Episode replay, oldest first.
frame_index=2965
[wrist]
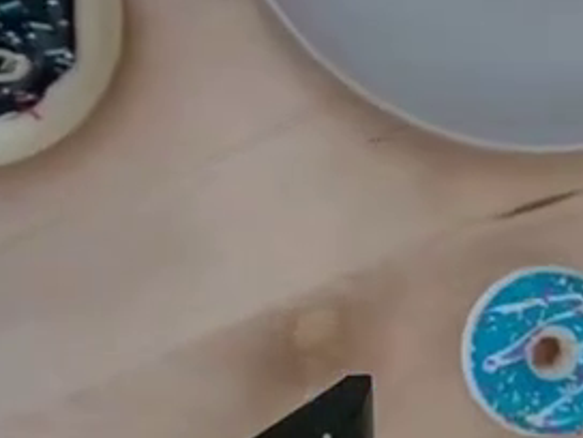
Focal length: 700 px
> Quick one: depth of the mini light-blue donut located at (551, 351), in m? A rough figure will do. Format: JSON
{"answer_m": 0.19}
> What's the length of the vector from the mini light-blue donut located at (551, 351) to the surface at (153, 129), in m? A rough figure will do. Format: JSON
{"answer_m": 0.13}
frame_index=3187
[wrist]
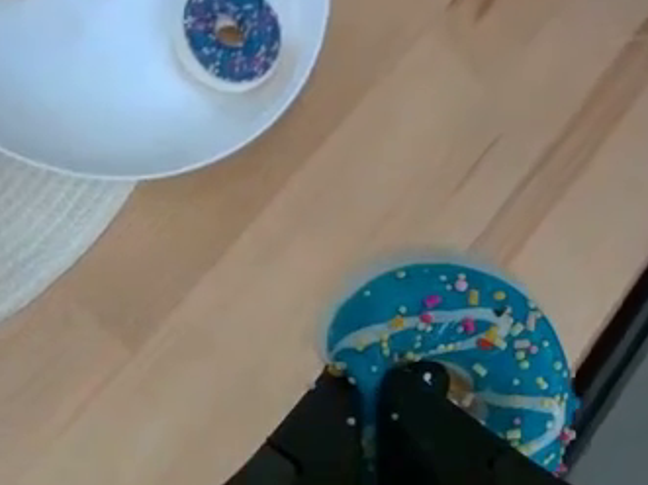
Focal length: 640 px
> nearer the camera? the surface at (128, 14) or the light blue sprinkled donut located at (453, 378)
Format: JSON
{"answer": "light blue sprinkled donut located at (453, 378)"}
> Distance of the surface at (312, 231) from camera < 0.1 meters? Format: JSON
{"answer": false}
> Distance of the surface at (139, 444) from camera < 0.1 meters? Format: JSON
{"answer": false}
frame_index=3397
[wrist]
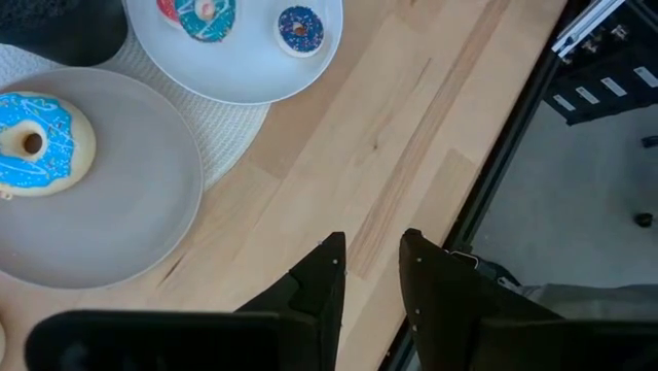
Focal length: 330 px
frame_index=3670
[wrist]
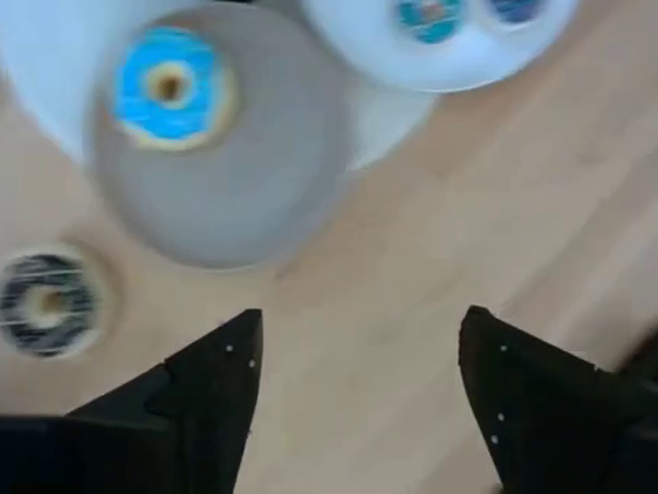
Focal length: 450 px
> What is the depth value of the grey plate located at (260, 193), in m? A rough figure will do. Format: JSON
{"answer_m": 0.33}
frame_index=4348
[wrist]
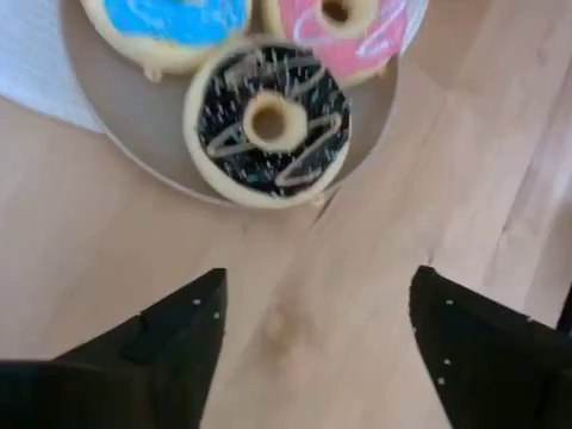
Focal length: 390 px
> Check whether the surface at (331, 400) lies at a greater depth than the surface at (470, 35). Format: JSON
{"answer": false}
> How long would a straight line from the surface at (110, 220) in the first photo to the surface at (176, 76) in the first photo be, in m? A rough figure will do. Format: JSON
{"answer_m": 0.05}
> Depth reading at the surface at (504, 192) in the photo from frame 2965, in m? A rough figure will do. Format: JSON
{"answer_m": 0.21}
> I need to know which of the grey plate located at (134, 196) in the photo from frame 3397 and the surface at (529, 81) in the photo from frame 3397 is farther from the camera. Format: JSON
{"answer": "surface at (529, 81) in the photo from frame 3397"}
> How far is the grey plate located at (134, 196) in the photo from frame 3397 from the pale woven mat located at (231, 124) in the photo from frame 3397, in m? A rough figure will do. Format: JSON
{"answer_m": 0.11}
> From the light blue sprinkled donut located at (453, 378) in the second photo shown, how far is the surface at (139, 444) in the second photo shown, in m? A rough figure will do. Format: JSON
{"answer_m": 0.21}
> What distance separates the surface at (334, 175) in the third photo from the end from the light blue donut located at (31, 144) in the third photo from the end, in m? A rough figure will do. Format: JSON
{"answer_m": 0.26}
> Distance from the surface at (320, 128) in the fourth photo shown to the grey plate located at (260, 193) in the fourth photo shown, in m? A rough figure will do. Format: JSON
{"answer_m": 0.06}
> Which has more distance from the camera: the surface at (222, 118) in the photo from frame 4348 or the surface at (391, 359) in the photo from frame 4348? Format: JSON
{"answer": "surface at (391, 359) in the photo from frame 4348"}
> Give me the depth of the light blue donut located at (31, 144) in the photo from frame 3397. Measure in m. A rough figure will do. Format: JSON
{"answer_m": 0.27}
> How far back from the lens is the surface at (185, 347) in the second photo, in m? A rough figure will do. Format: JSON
{"answer_m": 0.29}
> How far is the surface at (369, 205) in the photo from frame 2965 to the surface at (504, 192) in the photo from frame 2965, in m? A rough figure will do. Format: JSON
{"answer_m": 0.04}
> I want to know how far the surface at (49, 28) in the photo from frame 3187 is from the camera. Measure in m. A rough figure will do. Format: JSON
{"answer_m": 0.28}
